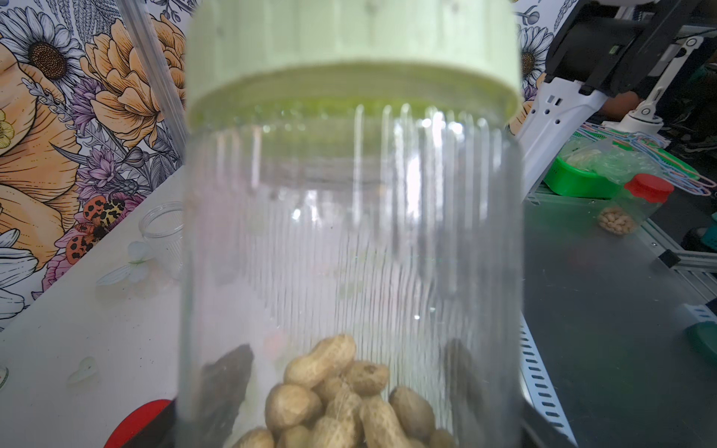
Q1. What distance is the red-lidded jar at (629, 211) from the camera at? A rough figure will do.
A1. 59 cm

Q2. What distance is the surface at (614, 332) from the camera at? A rough figure will do.
A2. 44 cm

Q3. What distance is the surface at (150, 184) from the camera at? A rough figure will do.
A3. 67 cm

Q4. What distance is the surface at (646, 356) from the camera at? A rough figure will do.
A4. 41 cm

Q5. What distance is the surface at (96, 376) from the camera at? A rough figure will do.
A5. 36 cm

